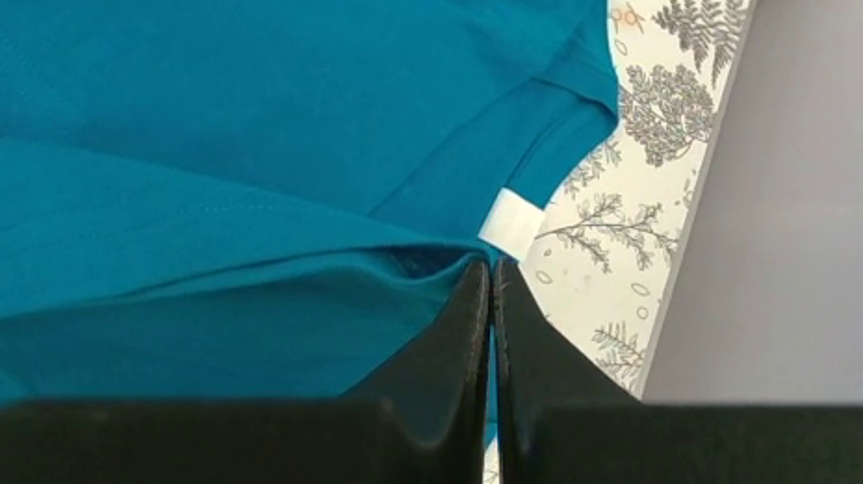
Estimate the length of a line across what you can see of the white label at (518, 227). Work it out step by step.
Physical size ≈ 2.3 cm
Endpoints: (490, 213), (535, 236)
Apparent size = √((535 - 490)² + (236 - 213)²) = 51 px
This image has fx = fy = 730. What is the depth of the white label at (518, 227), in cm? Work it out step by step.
Distance = focal length · physical size / apparent size = 730 · 2.3 / 51 = 32.9 cm
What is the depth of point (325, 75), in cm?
28.4
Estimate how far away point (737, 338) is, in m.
0.35
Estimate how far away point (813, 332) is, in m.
0.32
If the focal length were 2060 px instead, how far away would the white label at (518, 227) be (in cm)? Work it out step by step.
Distance = focal length · physical size / apparent size = 2060 · 2.3 / 51 = 92.9 cm
